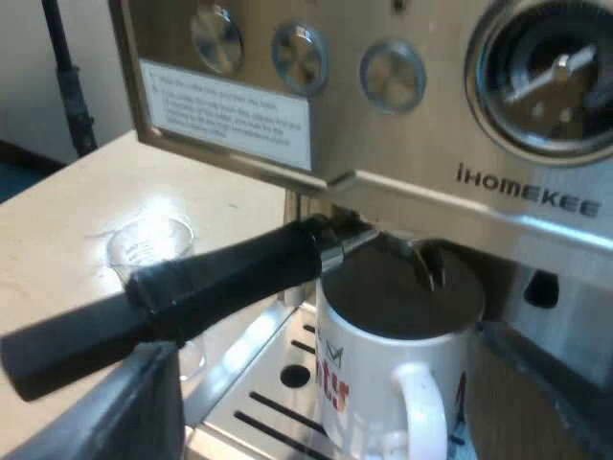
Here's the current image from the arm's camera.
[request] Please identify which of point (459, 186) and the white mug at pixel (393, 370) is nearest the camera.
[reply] Point (459, 186).
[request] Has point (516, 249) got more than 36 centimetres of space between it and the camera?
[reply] Nope.
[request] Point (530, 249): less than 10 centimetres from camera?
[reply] Nope.
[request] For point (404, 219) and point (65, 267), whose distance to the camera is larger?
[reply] Point (65, 267).
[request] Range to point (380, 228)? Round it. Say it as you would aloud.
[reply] Twenty-four centimetres.
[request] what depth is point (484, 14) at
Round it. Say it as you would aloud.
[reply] Fifteen centimetres.
